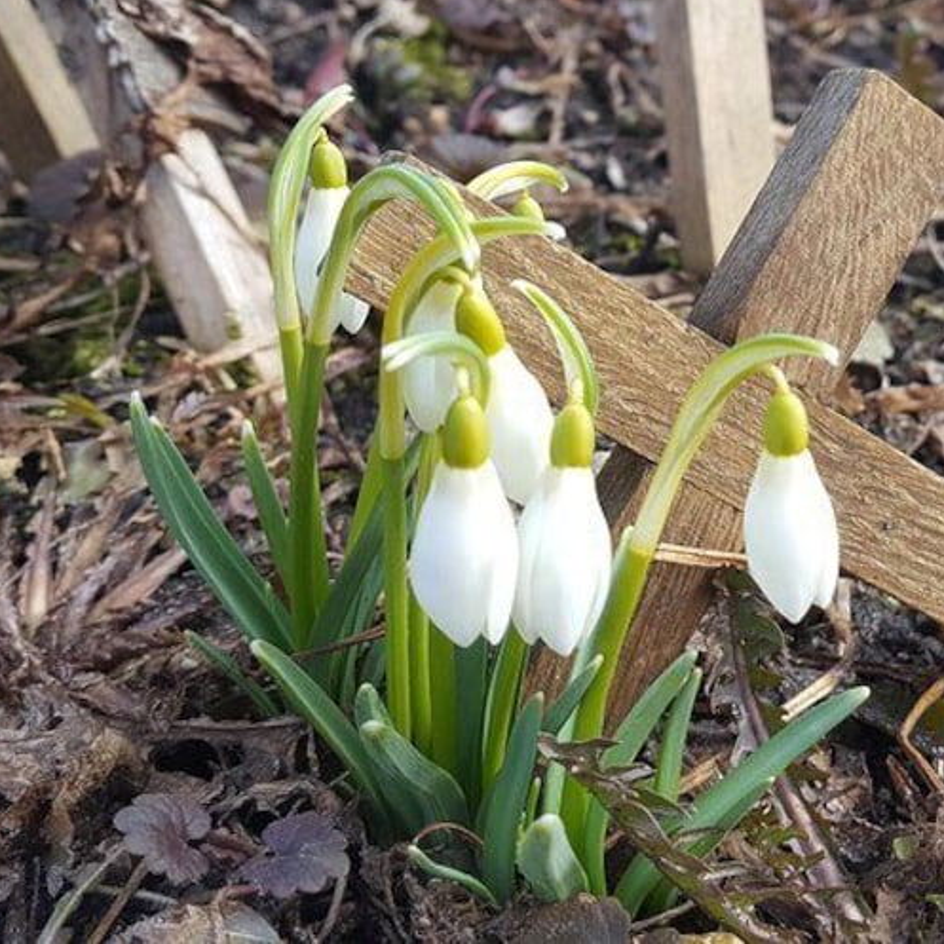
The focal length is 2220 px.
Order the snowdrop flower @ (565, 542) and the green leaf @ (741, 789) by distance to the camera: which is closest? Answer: the snowdrop flower
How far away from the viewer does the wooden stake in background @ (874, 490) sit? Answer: approximately 13 inches
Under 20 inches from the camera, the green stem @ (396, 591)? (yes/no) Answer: yes
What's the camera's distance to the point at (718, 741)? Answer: approximately 14 inches
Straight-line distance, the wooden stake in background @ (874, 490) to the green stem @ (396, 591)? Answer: approximately 3 inches
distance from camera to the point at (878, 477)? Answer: approximately 13 inches
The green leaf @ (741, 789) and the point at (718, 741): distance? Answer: approximately 2 inches
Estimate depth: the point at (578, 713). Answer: approximately 12 inches
